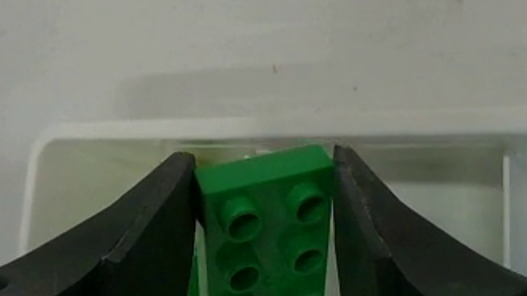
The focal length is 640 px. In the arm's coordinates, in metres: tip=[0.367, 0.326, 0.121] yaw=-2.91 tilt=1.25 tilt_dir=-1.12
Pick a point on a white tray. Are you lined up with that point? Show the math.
White tray: at (412, 127)
Where the gripper would land if it went straight down: (264, 164)
Error right in the picture ≈ 0.025 m
Error up in the picture ≈ 0.011 m
Picture right, in the arm's axes = (cos(yaw), sin(yaw)) = (cos(-2.91), sin(-2.91)) = (-0.973, -0.230)
Picture up, in the arm's axes = (-sin(yaw), cos(yaw)) = (0.230, -0.973)
Move = error right × picture right + error up × picture up = 0.025 × (-0.973, -0.230) + 0.011 × (0.230, -0.973) = (-0.022, -0.016) m
Goal = tip + move = (0.367, 0.326) + (-0.022, -0.016) = (0.345, 0.310) m
Length of the move = √((-0.022)² + (-0.016)²) = 0.027 m
Lined up (within 0.02 m)? 0.027 ≥ 0.02, so no
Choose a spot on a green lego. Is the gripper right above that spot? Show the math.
Green lego: at (276, 263)
Where the gripper would land if it went straight down: (264, 164)
Error right in the picture ≈ -0.002 m
Error up in the picture ≈ -0.022 m
Picture right, in the arm's axes = (cos(yaw), sin(yaw)) = (cos(-2.91), sin(-2.91)) = (-0.973, -0.230)
Picture up, in the arm's axes = (-sin(yaw), cos(yaw)) = (0.230, -0.973)
Move = error right × picture right + error up × picture up = -0.002 × (-0.973, -0.230) + (-0.022) × (0.230, -0.973) = (-0.003, 0.022) m
Goal = tip + move = (0.367, 0.326) + (-0.003, 0.022) = (0.364, 0.348) m
Length of the move = √((-0.003)² + 0.022²) = 0.022 m
Lined up (within 0.02 m)? 0.022 ≥ 0.02, so no
